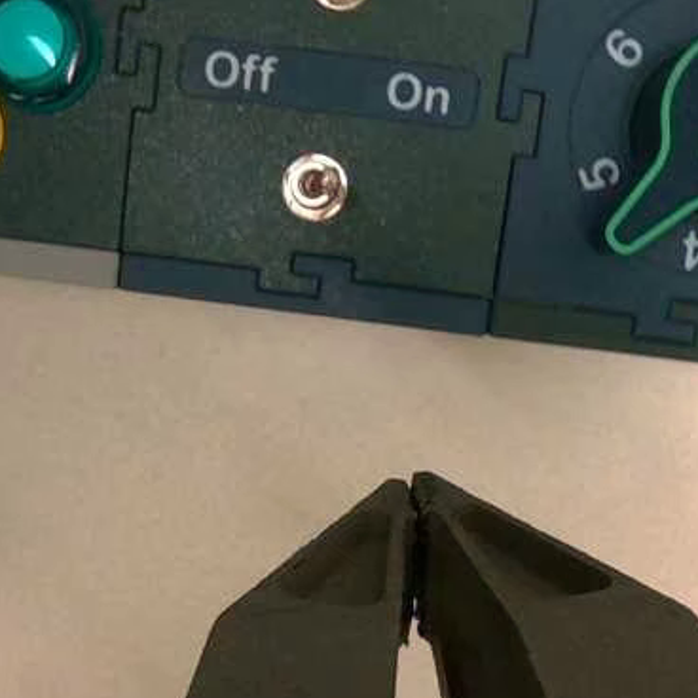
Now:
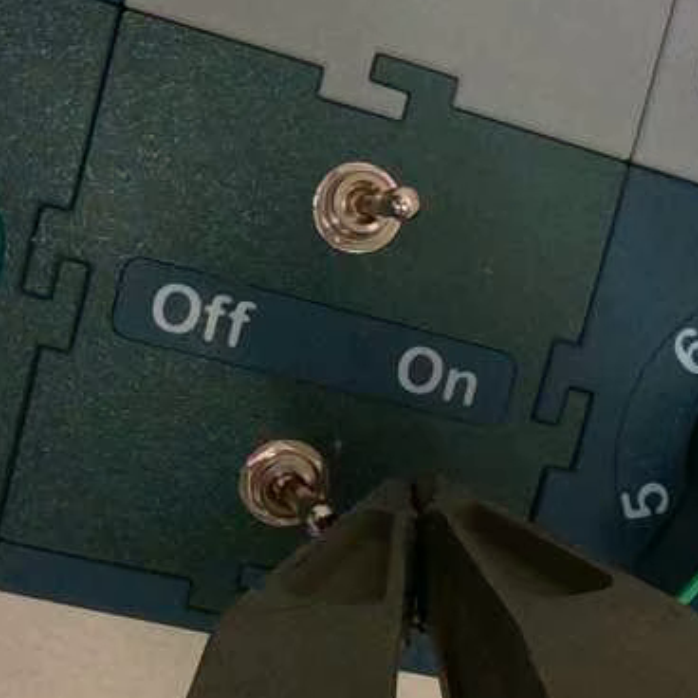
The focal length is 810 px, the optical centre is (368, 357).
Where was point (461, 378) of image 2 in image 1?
[437, 93]
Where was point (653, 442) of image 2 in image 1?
[599, 127]
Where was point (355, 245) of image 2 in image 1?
[342, 2]
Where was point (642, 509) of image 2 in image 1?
[597, 180]
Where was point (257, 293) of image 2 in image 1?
[276, 49]
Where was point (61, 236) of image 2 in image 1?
[138, 28]
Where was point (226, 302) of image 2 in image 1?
[256, 59]
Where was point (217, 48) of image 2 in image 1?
out of view
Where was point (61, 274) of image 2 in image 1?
[141, 55]
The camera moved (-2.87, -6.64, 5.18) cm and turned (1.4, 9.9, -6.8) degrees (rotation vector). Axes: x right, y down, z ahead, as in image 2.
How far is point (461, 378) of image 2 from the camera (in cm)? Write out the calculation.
Same point in image 1: (437, 93)
Lens distortion: small
With the camera's turn undone = (437, 93) rotated by (-1.4, -9.9, 6.8) degrees = (326, 117)
Parallax in y = 117 - 378 = -261 px
Pixels from centre = 117 - 357 = -240 px
Depth = (focal length * move down - pixels from centre * move ahead) / parallax = (810 * (-6.64) - (-240) * 5.18) / (-261) = (-5378.4 - (-1243.2)) / (-261) = -4135.2 / (-261) = 15.8 cm
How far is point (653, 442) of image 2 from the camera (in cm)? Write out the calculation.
Same point in image 1: (599, 127)
Lens distortion: small
With the camera's turn undone = (599, 127) rotated by (-1.4, -9.9, 6.8) degrees = (476, 176)
Parallax in y = 176 - 442 = -266 px
Pixels from centre = 176 - 357 = -181 px
Depth = (focal length * move down - pixels from centre * move ahead) / parallax = (810 * (-6.64) - (-181) * 5.18) / (-266) = (-5378.4 - (-937.58)) / (-266) = -4440.82 / (-266) = 16.7 cm
